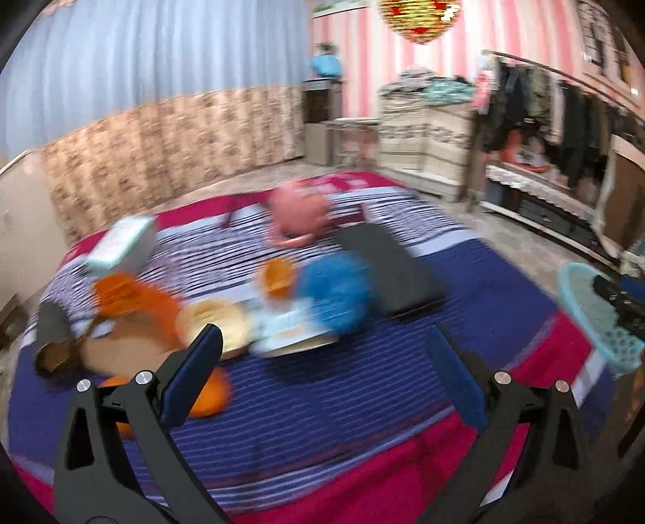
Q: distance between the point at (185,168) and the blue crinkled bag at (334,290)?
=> Approx. 239.1 centimeters
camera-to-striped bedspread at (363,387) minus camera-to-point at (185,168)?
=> Approx. -183.5 centimeters
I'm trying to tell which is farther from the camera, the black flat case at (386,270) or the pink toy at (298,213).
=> The pink toy
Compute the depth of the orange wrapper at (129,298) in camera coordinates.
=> Approx. 19.7 centimeters
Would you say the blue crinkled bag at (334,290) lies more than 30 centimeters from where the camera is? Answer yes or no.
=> No
